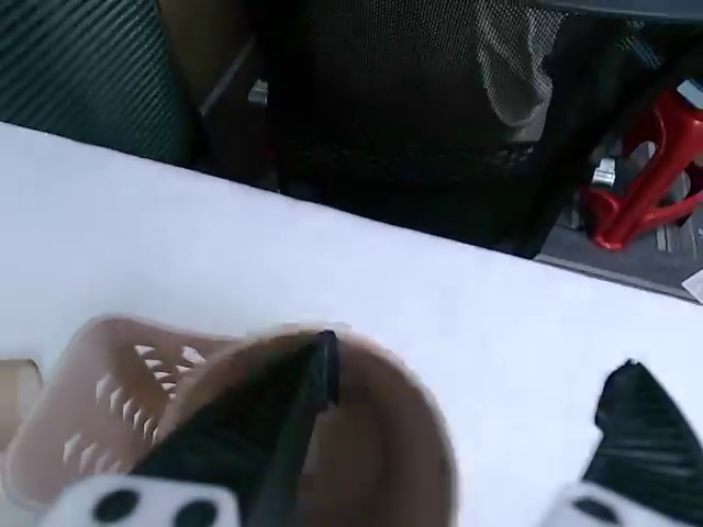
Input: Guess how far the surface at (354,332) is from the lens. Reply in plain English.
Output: The surface at (354,332) sits about 15.0 in away.
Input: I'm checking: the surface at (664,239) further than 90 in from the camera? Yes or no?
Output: no
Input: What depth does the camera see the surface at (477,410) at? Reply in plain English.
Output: Approximately 13.9 in.
